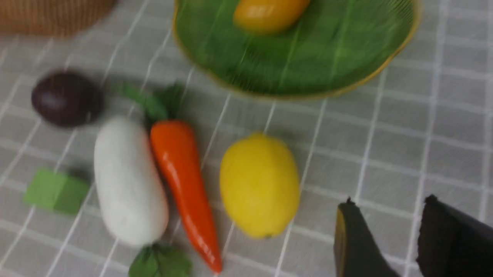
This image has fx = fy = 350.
> Work out how long the radish located at (129,186) is. No need to be exact. Tell me briefly.
Around 5 inches long.
> What does the radish located at (129,186) measure across? No need to be exact. Tell me briefly.
Approximately 2 inches.
> Estimate the distance between the camera and the green cube located at (55,193). No need to be exact. Tell me briefly.
12 inches.
> how far is the radish located at (129,186) from the lemon located at (259,181) in real life
No need to be exact. Answer in a sentence.
It comes to 4 inches.
> The lemon located at (259,181) and the basket located at (35,17): which is further from the camera? Answer in a sentence.
I'd go with the basket.
